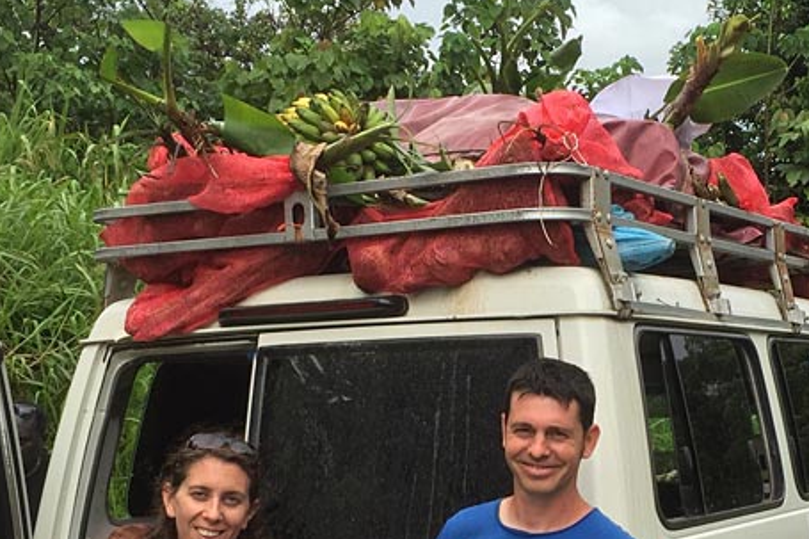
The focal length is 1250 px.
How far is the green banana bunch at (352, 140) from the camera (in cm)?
302.7
